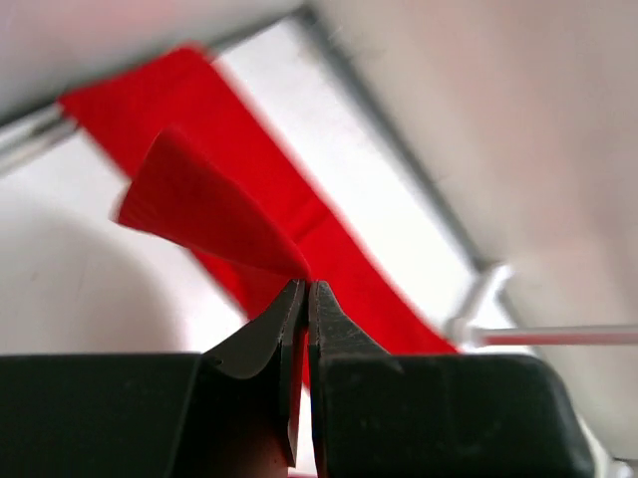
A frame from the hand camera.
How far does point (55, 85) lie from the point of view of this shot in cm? About 36.1 cm.
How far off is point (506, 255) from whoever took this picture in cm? Maybe 69.1 cm.
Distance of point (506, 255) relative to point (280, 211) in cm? Looks like 44.5 cm.
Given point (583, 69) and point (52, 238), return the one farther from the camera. Point (583, 69) is the more distant one.
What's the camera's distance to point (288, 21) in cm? I'd say 58.9 cm.
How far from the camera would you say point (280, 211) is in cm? Its depth is about 46.5 cm.
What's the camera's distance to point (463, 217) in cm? It's roughly 68.6 cm from the lens.
